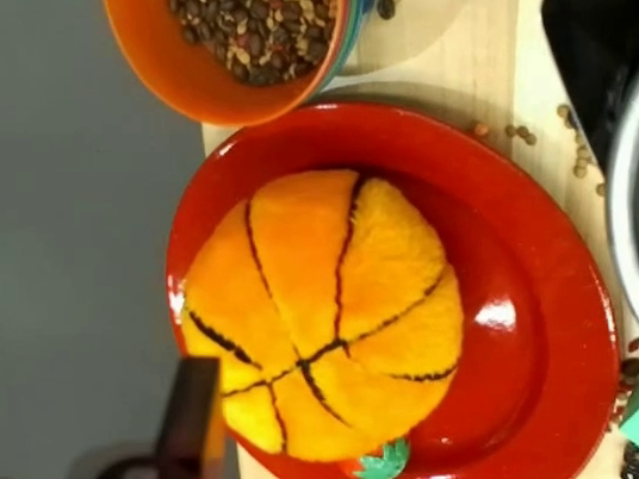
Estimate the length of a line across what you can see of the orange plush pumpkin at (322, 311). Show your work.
True span ~ 13.4 cm
Endpoints: (256, 193), (393, 437)
Apparent span = sqrt((393 - 256)**2 + (437 - 193)**2) = 280 px
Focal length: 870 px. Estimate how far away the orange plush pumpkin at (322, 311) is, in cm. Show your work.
Depth = focal length * true span / apparent span = 870 * 13.4 / 280 = 41.6 cm
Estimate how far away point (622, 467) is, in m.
0.463
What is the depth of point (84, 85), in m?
1.800
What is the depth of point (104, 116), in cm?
181.2
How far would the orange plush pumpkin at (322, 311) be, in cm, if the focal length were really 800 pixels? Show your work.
Depth = focal length * true span / apparent span = 800 * 13.4 / 280 = 38.3 cm
